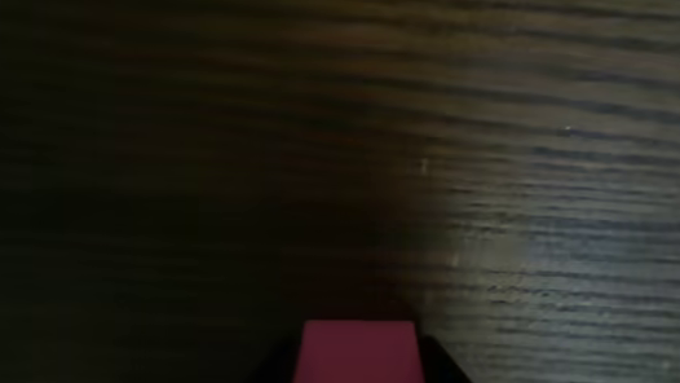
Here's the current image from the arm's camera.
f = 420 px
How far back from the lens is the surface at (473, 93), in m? Around 0.088 m.
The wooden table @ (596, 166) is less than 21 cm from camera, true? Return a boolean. True
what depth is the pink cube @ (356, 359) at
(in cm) Around 8.4 cm.
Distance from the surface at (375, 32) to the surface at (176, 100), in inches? Around 1.7 in.
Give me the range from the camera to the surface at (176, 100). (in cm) Around 9.1 cm.
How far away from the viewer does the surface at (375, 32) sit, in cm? Around 8.6 cm.
